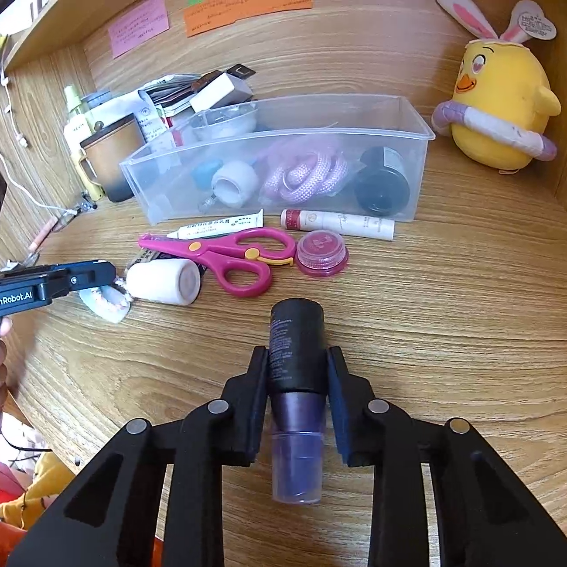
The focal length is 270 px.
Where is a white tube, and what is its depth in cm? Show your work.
Location: (351, 225)
Endpoints: (280, 217), (394, 230)
Apparent size = sqrt((394 - 280)**2 + (230 - 217)**2) = 115 px
Real size ~ 8.2 cm
Depth = focal length * real size / apparent size = 270 * 8.2 / 115 = 19.3 cm
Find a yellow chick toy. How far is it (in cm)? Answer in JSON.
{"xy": [494, 124], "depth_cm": 16.4}
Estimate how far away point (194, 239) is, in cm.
19.2
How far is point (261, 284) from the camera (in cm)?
16.2
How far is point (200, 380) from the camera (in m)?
0.132
